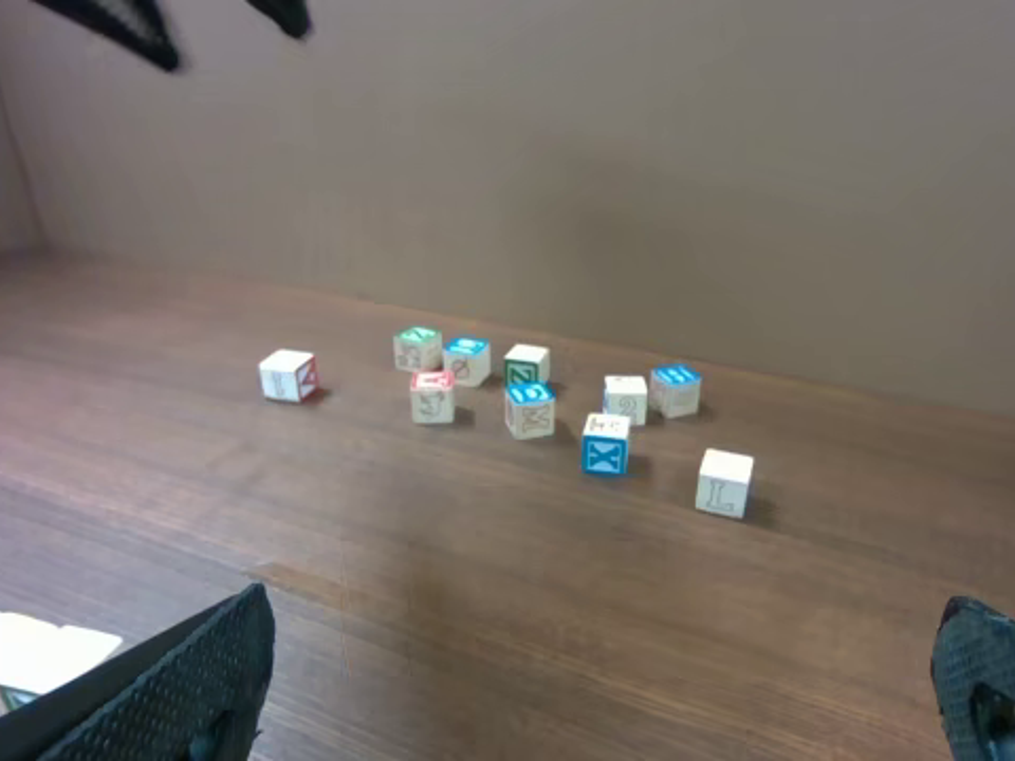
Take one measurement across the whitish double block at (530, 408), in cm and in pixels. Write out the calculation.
Real span ~ 3.8 cm
Endpoints: (530, 383), (530, 436)
Span in the image = 436 - 383 = 53 px
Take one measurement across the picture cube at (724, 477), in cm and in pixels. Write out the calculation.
Real span ~ 4.0 cm
Endpoints: (717, 514), (729, 452)
Span in the image = sqrt((729 - 717)**2 + (514 - 452)**2) = 63 px
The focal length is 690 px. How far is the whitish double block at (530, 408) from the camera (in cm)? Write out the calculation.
Distance from the camera = focal length * real span / span in the image = 690 * 3.8 / 53 = 49.5 cm
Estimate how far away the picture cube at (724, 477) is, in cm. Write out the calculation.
Distance from the camera = focal length * real span / span in the image = 690 * 4.0 / 63 = 43.8 cm
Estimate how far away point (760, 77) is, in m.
0.534
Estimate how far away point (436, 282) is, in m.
0.714
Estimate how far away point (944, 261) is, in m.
0.542
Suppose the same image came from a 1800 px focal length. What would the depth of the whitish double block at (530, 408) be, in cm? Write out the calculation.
Distance from the camera = focal length * real span / span in the image = 1800 * 3.8 / 53 = 129.1 cm
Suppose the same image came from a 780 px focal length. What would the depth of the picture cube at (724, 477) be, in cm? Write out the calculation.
Distance from the camera = focal length * real span / span in the image = 780 * 4.0 / 63 = 49.5 cm
